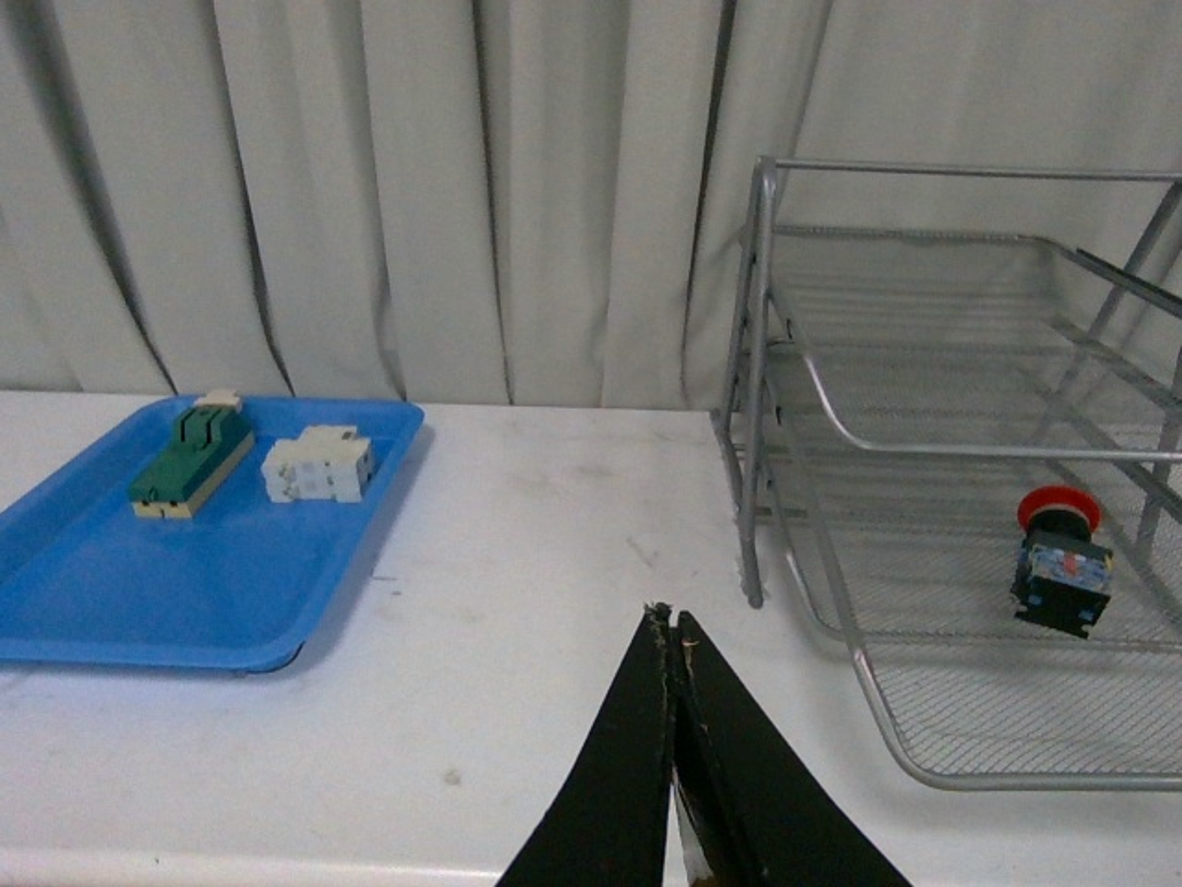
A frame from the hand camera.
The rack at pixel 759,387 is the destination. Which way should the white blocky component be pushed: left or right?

Right

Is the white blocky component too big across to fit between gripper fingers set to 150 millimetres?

Nope

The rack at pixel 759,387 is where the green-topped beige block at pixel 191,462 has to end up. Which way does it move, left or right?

Right

